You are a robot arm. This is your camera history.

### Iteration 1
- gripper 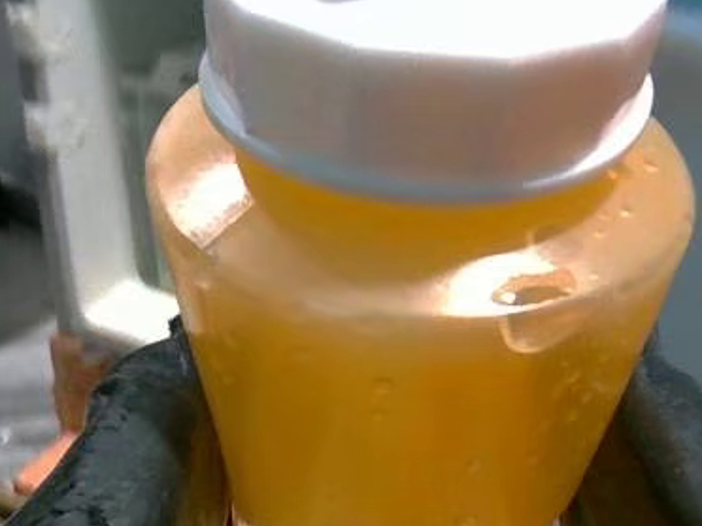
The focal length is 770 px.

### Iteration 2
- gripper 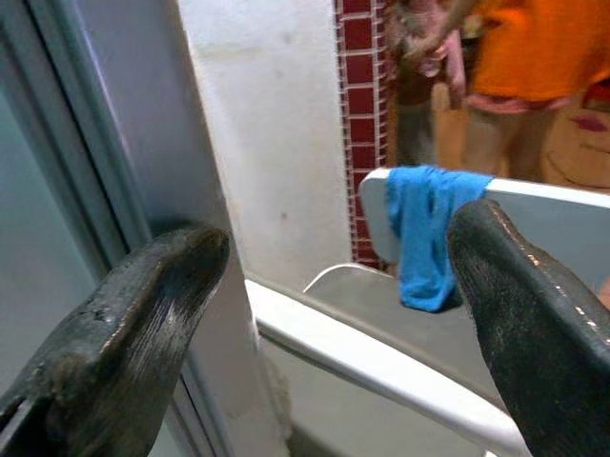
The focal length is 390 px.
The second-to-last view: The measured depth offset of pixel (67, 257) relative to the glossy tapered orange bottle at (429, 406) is 0.66 m.
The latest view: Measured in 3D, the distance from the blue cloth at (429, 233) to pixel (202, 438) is 0.51 m.
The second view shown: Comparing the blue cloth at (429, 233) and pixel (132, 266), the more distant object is the blue cloth at (429, 233).
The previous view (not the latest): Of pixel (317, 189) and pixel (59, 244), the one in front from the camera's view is pixel (317, 189).
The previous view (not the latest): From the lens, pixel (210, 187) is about 0.06 m away.
